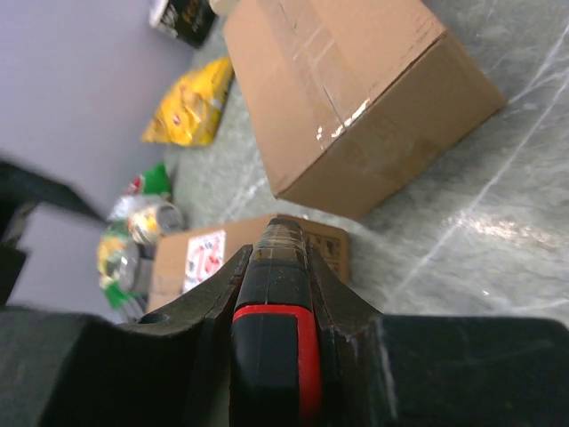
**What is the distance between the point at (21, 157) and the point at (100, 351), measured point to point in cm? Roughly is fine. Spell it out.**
Eighty-one centimetres

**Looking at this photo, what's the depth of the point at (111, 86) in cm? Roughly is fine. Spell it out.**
Seventy-three centimetres

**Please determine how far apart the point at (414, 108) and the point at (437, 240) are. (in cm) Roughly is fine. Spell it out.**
Eleven centimetres

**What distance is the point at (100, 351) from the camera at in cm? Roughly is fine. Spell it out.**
Four centimetres

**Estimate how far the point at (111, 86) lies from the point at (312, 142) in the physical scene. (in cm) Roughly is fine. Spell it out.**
Sixty-five centimetres

